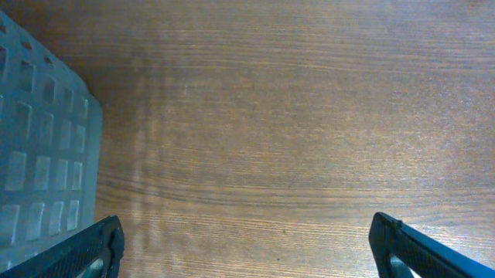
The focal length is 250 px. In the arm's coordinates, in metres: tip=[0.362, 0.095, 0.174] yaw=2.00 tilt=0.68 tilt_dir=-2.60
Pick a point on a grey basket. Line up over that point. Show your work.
Grey basket: pixel (39, 154)
Where the gripper would land: (262, 207)
Gap right in the picture ≈ -0.178 m
Gap up in the picture ≈ 0.042 m
Picture right, in the arm's axes = (cos(yaw), sin(yaw)) = (cos(2.00), sin(2.00)) = (-0.416, 0.909)
Picture up, in the arm's axes = (-sin(yaw), cos(yaw)) = (-0.909, -0.416)
Move = gap right × picture right + gap up × picture up = -0.178 × (-0.416, 0.909) + 0.042 × (-0.909, -0.416) = (0.036, -0.179) m
Target = tip + move = (0.362, 0.095) + (0.036, -0.179) = (0.398, -0.084) m
Length of the move = √(0.036² + (-0.179)²) = 0.183 m
Already lined up (within 0.02 m)? 0.183 ≥ 0.02, so no
